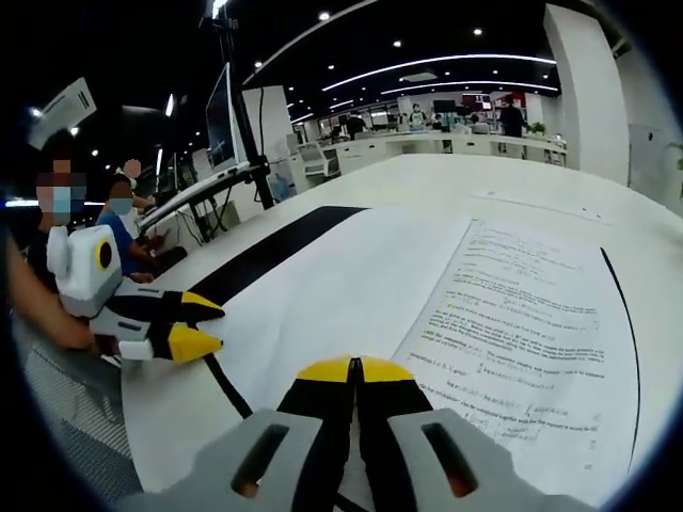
Question: What's the camera depth reading for pixel 394,236?
(A) 183 mm
(B) 260 mm
(C) 371 mm
Answer: (B) 260 mm

Question: If I'm looking through this camera, how far away is pixel 383,320?
(A) 88 mm
(B) 150 mm
Answer: (B) 150 mm

Question: Depth ordering question: pixel 345,310 in front of pixel 368,153 relative to the camera?
(A) No
(B) Yes
Answer: (B) Yes

Question: 400 mm — is pixel 427,163 closer than that to the camera?
(A) Yes
(B) No
Answer: (B) No

Question: Which is closer to where the photo was taken from, pixel 252,366 or pixel 359,168?
(A) pixel 359,168
(B) pixel 252,366
Answer: (B) pixel 252,366

Question: Compute the norm of the vector from pixel 368,153 to pixel 383,320.
(A) 1436 mm
(B) 430 mm
(C) 786 mm
(D) 2623 mm
Answer: (D) 2623 mm

